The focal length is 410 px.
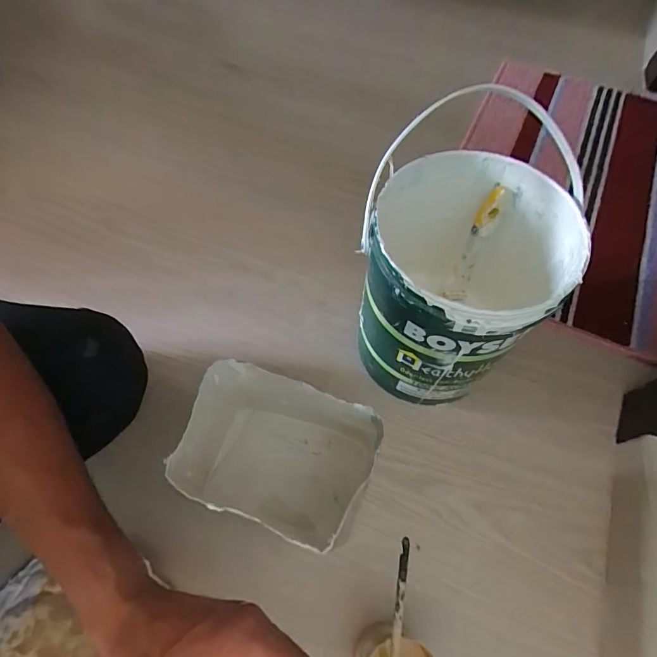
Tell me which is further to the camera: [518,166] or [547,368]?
[547,368]

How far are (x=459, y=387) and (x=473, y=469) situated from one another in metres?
0.095

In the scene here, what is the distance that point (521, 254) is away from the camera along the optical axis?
1.305 feet

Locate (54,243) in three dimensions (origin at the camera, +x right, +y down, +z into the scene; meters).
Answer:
(-0.384, -0.119, 0.573)

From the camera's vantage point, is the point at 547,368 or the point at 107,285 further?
the point at 107,285

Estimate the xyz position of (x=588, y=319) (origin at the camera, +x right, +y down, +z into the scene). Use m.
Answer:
(0.330, -0.011, 0.520)

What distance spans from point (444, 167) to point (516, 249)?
4.30 inches

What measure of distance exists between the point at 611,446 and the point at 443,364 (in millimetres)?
240

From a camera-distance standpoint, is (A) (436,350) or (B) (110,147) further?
(B) (110,147)

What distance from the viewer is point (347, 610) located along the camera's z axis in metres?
0.376

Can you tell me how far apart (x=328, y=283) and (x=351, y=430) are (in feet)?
0.691

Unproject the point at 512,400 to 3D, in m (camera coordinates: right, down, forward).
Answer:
(0.214, 0.084, 0.475)

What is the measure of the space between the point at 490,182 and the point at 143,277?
1.479 ft

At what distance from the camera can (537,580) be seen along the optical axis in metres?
0.392

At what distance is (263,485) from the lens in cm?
42.8

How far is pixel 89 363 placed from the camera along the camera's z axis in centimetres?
36.9

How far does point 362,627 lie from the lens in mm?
369

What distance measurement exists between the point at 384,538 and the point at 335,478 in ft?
0.241

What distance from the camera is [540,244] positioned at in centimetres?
37.7

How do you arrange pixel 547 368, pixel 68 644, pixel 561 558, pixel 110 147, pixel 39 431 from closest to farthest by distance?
pixel 39 431
pixel 68 644
pixel 561 558
pixel 547 368
pixel 110 147

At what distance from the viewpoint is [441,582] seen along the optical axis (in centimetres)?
38.9

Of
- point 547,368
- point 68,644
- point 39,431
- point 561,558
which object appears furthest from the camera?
point 547,368

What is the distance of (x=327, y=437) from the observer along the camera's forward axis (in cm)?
43.2
